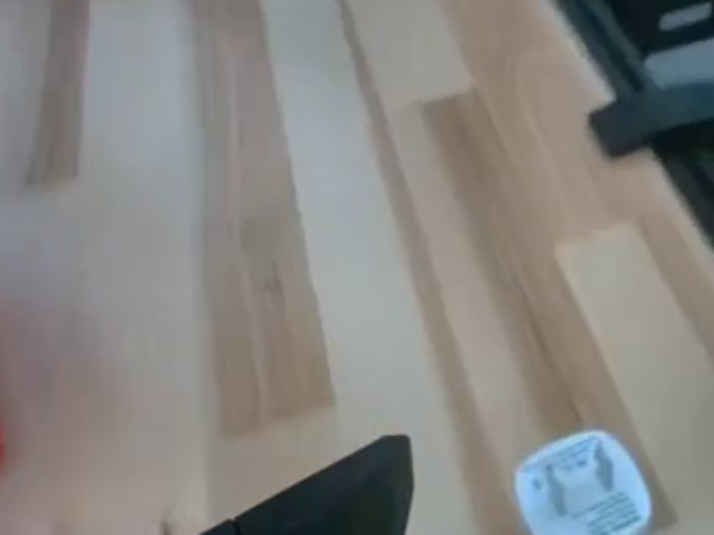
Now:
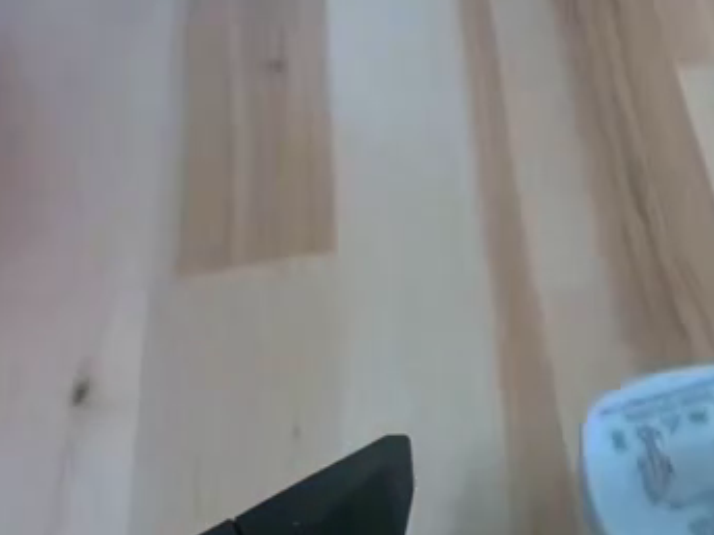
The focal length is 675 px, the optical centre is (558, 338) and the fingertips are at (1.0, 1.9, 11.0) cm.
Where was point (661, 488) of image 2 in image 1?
[565, 506]
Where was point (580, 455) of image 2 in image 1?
[517, 496]
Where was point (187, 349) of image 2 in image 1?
[240, 486]
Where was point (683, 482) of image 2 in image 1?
[578, 500]
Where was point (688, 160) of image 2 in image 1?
[567, 307]
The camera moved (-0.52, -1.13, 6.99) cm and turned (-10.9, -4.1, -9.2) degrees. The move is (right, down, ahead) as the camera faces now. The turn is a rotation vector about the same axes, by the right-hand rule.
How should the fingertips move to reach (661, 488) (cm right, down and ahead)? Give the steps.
Same point in image 1: (565, 506)
Lens distortion: small
Without the rotation = (565, 506) rotated by (10.9, 4.1, 9.2) degrees = (596, 378)
Shift in y = 378 - 488 = -110 px
Pixels from centre = 378 - 338 = 40 px
Depth = (focal length · move down - pixels from centre · move ahead) / shift = (675 · (-1.13) - 40 · 6.99) / (-110) = (-762.75 - 279.6) / (-110) = -1042.35 / (-110) = 9.5 cm
Right of the camera = (x - centre x) · depth / focal length = (661 - 558) · 9.5 / 675 = 1.4 cm
Down from the camera = (y - centre y) · depth / focal length = (488 - 338) · 9.5 / 675 = 2.1 cm
Offset = (right, down, depth) - fingertips = (1.4, 2.1, 9.5) - (1.0, 1.9, 11.0) = (0.4, 0.2, -1.5) cm
Between the fingers? yes
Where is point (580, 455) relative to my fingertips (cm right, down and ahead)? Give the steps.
Same point in image 1: (517, 496)
Lens distortion: small
Without the rotation = (517, 496) rotated by (10.9, 4.1, 9.2) degrees = (552, 361)
Shift in y = 361 - 455 = -94 px
Pixels from centre = 361 - 338 = 23 px
Depth = (focal length · move down - pixels from centre · move ahead) / shift = (675 · (-1.13) - 23 · 6.99) / (-94) = (-762.75 - 160.77) / (-94) = -923.52 / (-94) = 9.8 cm
Right of the camera = (x - centre x) · depth / focal length = (580 - 558) · 9.8 / 675 = 0.3 cm
Down from the camera = (y - centre y) · depth / focal length = (455 - 338) · 9.8 / 675 = 1.7 cm
Offset = (right, down, depth) - fingertips = (0.3, 1.7, 9.8) - (1.0, 1.9, 11.0) = (-0.7, -0.2, -1.2) cm
Between the fingers? yes
